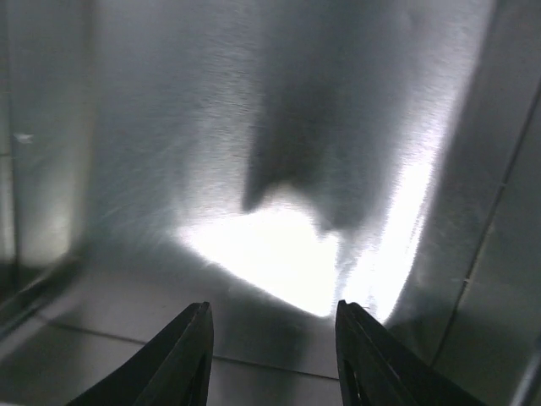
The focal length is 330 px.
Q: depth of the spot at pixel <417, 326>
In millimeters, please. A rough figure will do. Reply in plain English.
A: The spot at pixel <417, 326> lies at roughly 137 mm from the camera.
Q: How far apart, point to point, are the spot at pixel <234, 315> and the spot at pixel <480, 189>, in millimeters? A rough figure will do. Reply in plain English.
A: The distance from the spot at pixel <234, 315> to the spot at pixel <480, 189> is 109 mm.
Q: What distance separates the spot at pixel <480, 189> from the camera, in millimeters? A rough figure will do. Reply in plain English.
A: The camera is separated from the spot at pixel <480, 189> by 121 mm.
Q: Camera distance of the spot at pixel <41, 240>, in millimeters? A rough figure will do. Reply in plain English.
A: From the lens, the spot at pixel <41, 240> is about 136 mm away.
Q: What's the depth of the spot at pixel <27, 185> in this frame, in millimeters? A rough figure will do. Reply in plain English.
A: The camera is separated from the spot at pixel <27, 185> by 130 mm.
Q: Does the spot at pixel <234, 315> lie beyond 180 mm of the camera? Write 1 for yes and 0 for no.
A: 0
